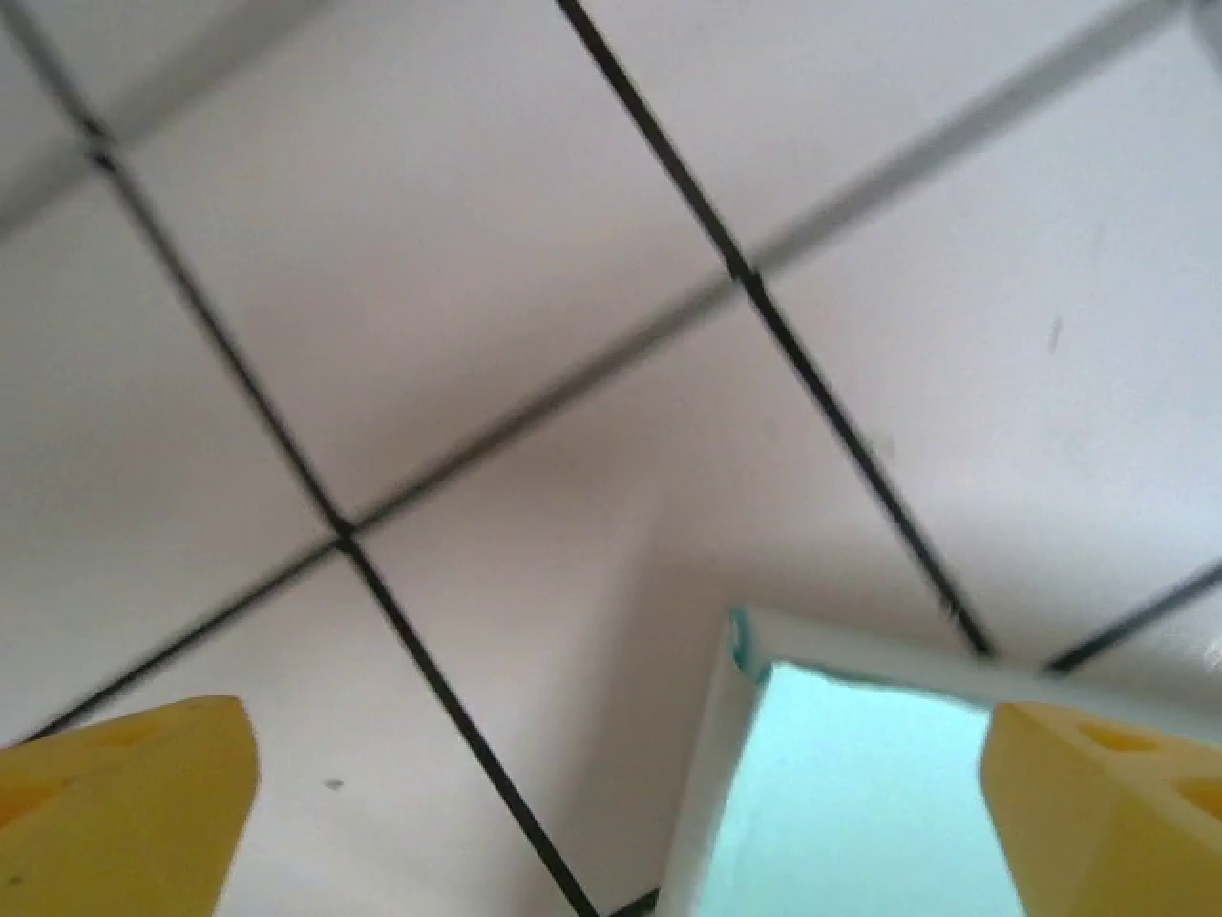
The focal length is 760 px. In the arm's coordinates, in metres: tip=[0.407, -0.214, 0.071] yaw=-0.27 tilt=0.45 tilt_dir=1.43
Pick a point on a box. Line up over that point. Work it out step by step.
Box: pixel (850, 784)
Spot straight below the gripper: (634, 622)
Error right in the image ≈ 0.045 m
Error up in the image ≈ -0.033 m
Image right, in the arm's axes = (cos(yaw), sin(yaw)) = (cos(-0.27), sin(-0.27)) = (0.964, -0.267)
Image up, in the arm's axes = (-sin(yaw), cos(yaw)) = (0.267, 0.964)
Move = error right × image right + error up × image up = 0.045 × (0.964, -0.267) + (-0.033) × (0.267, 0.964) = (0.035, -0.044) m
Target = tip + move = (0.407, -0.214) + (0.035, -0.044) = (0.442, -0.258) m
Distance to move = √(0.035² + (-0.044)²) = 0.056 m
Lined up already (within 0.02 m)? 0.056 ≥ 0.02, so no
